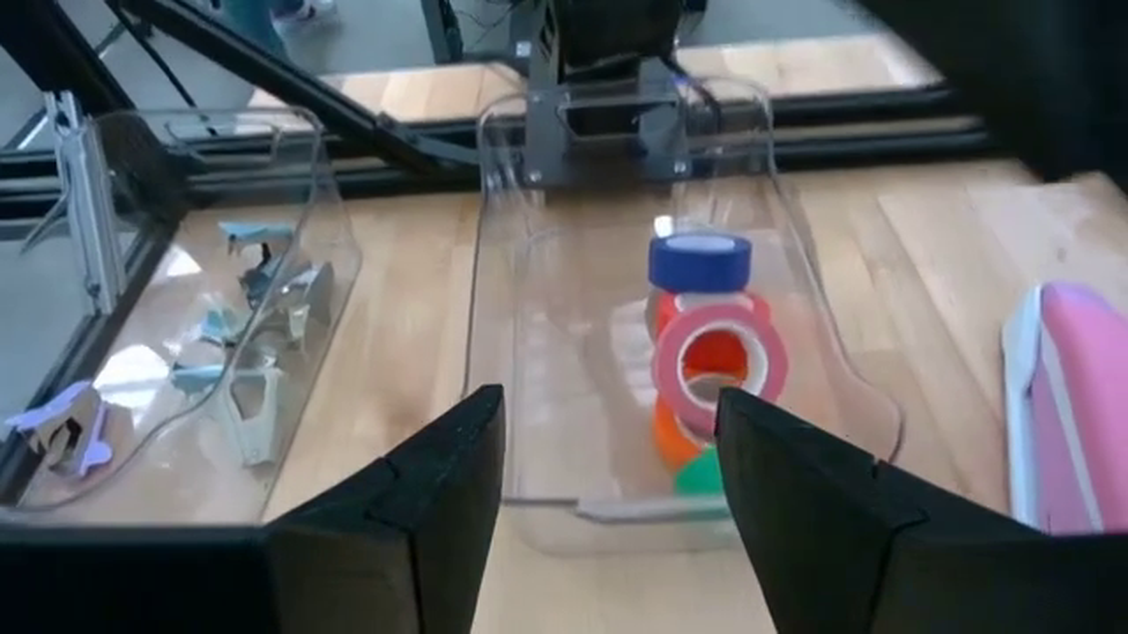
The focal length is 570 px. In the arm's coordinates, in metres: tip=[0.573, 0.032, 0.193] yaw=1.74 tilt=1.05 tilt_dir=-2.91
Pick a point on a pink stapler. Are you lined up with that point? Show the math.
Pink stapler: pixel (1063, 331)
Going straight down, the gripper lands at: (626, 626)
Error right in the picture ~ 0.224 m
Error up in the picture ~ 0.117 m
Picture right, in the arm's axes = (cos(yaw), sin(yaw)) = (cos(1.74), sin(1.74)) = (-0.168, 0.986)
Picture up, in the arm's axes = (-sin(yaw), cos(yaw)) = (-0.986, -0.168)
Move = error right * picture right + error up * picture up = 0.224 * (-0.168, 0.986) + 0.117 * (-0.986, -0.168) = (-0.153, 0.201) m
Target = tip + move = (0.573, 0.032) + (-0.153, 0.201) = (0.420, 0.233) m
Length of the move = sqrt((-0.153)**2 + 0.201**2) = 0.253 m
Lined up (within 0.02 m)? 0.253 >= 0.02, so no
